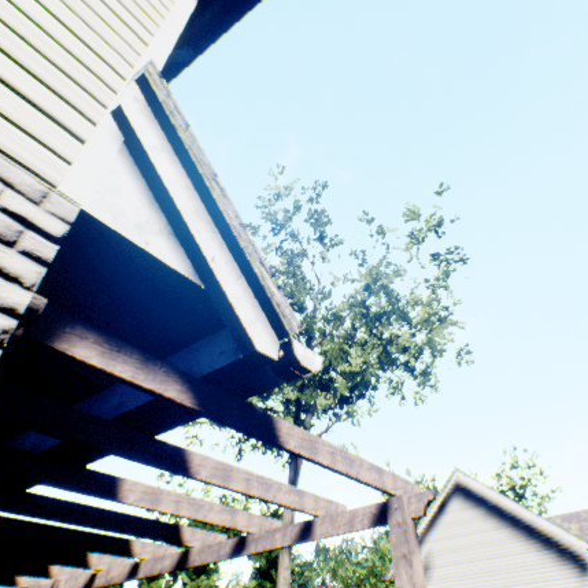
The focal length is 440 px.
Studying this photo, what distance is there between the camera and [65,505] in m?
4.07

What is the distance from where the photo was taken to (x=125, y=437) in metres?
2.92

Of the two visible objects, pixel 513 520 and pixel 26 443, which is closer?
pixel 26 443

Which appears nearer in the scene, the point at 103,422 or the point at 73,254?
the point at 73,254

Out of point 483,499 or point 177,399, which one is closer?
point 177,399

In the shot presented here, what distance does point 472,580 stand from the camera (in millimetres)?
22744

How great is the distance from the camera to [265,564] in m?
34.6

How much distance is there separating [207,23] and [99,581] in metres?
6.25

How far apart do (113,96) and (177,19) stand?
135 cm

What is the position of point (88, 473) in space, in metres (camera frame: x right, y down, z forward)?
(-1.47, 1.28, 3.49)

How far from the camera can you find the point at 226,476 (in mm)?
3408

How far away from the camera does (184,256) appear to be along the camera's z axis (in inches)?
91.2

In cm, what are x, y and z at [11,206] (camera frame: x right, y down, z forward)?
(-103, -34, 170)

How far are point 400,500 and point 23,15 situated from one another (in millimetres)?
3911

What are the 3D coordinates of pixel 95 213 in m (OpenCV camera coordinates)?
(-0.86, -0.37, 1.98)

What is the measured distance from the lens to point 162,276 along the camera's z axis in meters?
2.28

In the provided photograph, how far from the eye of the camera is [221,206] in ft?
7.91

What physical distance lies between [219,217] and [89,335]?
0.85 meters

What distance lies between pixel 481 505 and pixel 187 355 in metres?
26.2

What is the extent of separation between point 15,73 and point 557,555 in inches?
1051

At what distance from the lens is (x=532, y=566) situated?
69.8 feet

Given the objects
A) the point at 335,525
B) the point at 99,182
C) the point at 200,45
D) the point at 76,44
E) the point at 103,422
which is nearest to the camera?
the point at 99,182

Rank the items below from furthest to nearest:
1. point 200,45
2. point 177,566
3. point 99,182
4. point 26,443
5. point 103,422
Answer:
1. point 177,566
2. point 200,45
3. point 26,443
4. point 103,422
5. point 99,182
